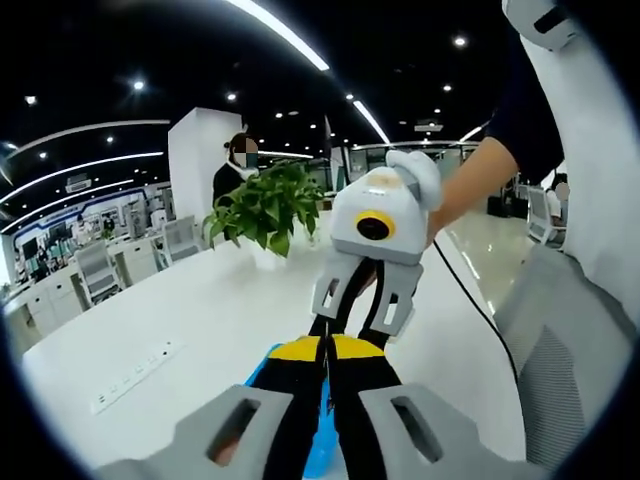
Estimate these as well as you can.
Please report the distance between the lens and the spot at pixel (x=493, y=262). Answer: 2210 mm
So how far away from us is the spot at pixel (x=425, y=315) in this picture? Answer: 356 mm
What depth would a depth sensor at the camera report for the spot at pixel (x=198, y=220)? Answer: 2876 mm
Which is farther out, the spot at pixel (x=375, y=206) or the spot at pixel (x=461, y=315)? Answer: the spot at pixel (x=461, y=315)
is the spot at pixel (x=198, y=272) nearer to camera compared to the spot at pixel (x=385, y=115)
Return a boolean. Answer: true
